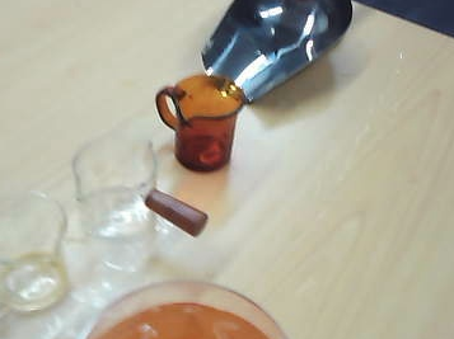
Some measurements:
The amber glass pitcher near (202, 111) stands 5.8 cm high.
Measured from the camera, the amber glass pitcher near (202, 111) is 46.9 cm away.
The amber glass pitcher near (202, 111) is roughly 5.7 cm across.
